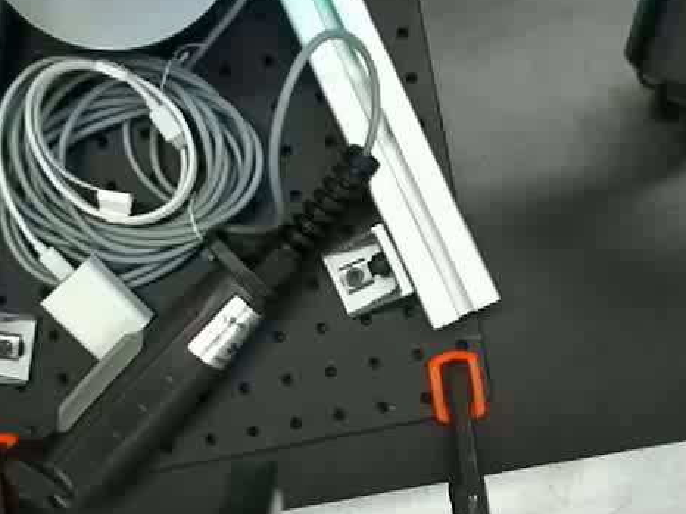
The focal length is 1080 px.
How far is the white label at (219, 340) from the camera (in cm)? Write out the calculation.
Actual size ~ 3.9 cm
Opposite edges: (203, 360), (248, 306)
Size in the image = sqrt((248 - 203)**2 + (360 - 306)**2) = 70 px
Distance = focal length * actual size / size in the image = 1080 * 3.9 / 70 = 60.2 cm
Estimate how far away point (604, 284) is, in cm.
61.8
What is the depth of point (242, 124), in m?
0.600
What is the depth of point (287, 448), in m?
0.635
